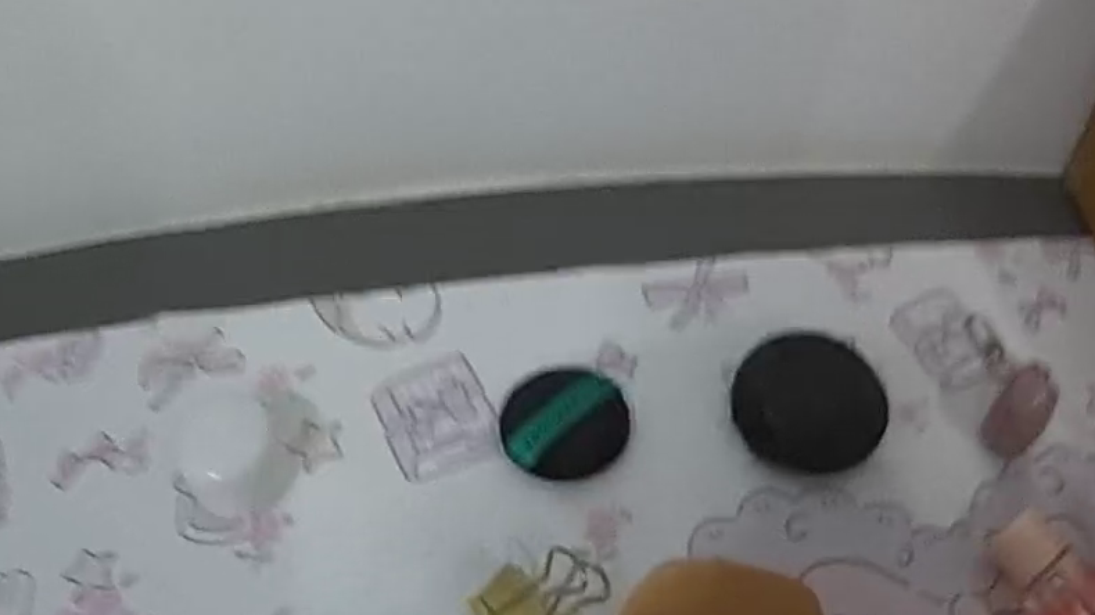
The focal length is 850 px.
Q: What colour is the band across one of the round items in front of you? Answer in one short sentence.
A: The band is green.
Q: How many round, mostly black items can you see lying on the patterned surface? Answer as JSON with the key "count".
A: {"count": 2}
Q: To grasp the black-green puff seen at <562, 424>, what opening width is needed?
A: The black-green puff seen at <562, 424> is approximately 4 cm in width.
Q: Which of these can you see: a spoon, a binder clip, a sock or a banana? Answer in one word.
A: Clip
